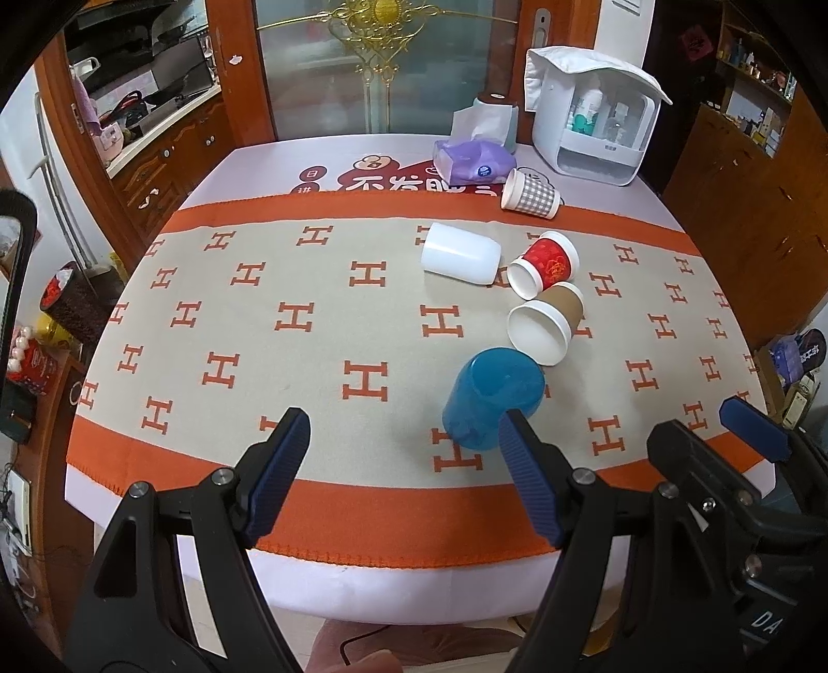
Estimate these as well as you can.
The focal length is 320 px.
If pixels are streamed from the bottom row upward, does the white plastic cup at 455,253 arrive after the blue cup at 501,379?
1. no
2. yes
2
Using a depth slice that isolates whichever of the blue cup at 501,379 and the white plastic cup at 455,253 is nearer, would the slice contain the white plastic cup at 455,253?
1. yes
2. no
2
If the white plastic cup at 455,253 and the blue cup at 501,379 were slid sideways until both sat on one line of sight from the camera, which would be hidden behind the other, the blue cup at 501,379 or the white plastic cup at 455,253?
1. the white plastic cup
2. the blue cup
1
